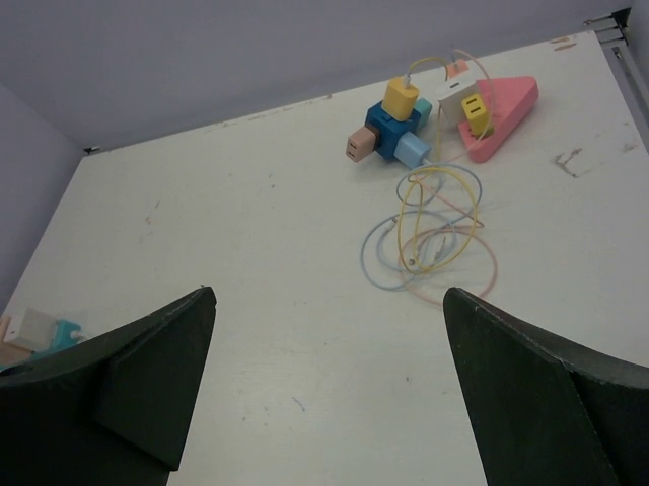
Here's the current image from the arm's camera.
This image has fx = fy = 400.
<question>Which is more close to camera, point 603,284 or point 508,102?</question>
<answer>point 603,284</answer>
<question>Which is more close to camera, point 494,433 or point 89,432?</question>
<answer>point 89,432</answer>
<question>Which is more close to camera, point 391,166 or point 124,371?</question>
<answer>point 124,371</answer>
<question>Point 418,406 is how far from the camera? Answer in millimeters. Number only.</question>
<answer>435</answer>
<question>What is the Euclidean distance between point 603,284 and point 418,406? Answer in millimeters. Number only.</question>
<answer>244</answer>
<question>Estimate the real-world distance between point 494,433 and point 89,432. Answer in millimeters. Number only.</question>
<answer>94</answer>
